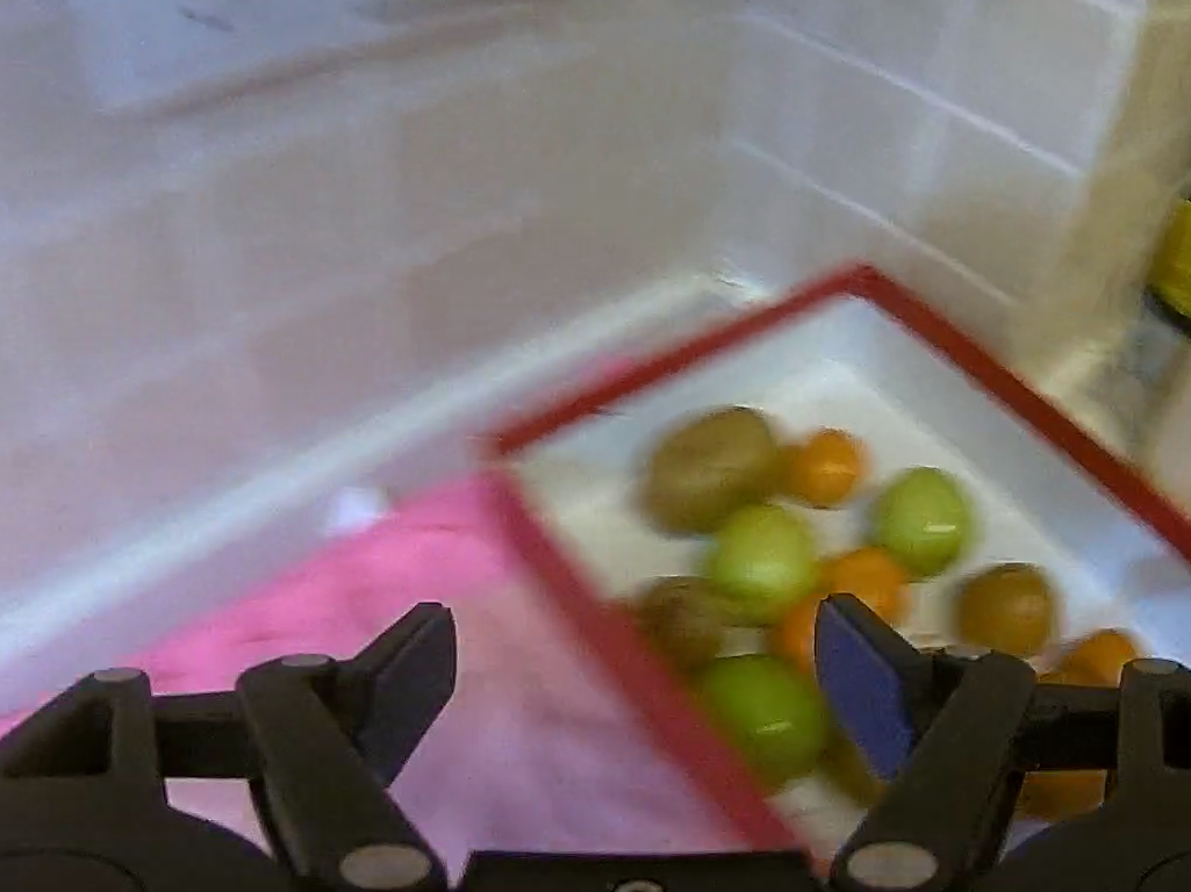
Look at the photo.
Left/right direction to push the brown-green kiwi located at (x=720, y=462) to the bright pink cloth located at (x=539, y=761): left.
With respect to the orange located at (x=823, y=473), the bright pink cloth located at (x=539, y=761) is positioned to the left in the frame.
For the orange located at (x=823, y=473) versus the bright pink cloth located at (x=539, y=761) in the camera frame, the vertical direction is up.
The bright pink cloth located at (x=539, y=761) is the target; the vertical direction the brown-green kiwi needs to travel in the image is down.
